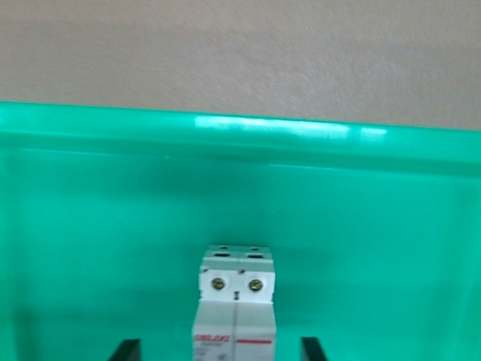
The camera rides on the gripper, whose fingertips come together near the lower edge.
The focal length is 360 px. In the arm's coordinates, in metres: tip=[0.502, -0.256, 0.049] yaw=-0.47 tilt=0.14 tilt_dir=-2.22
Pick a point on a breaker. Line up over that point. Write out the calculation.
Breaker: at (233, 334)
Spot straight below the gripper: (220, 351)
Gap right in the image ≈ 0.007 m
Gap up in the image ≈ 0.013 m
Image right, in the arm's axes = (cos(yaw), sin(yaw)) = (cos(-0.47), sin(-0.47)) = (0.892, -0.453)
Image up, in the arm's axes = (-sin(yaw), cos(yaw)) = (0.453, 0.892)
Move = gap right × image right + gap up × image up = 0.007 × (0.892, -0.453) + 0.013 × (0.453, 0.892) = (0.012, 0.008) m
Target = tip + move = (0.502, -0.256) + (0.012, 0.008) = (0.514, -0.248) m
Distance to move = √(0.012² + 0.008²) = 0.014 m
Lined up already (within 0.02 m)? 0.014 < 0.02, so yes
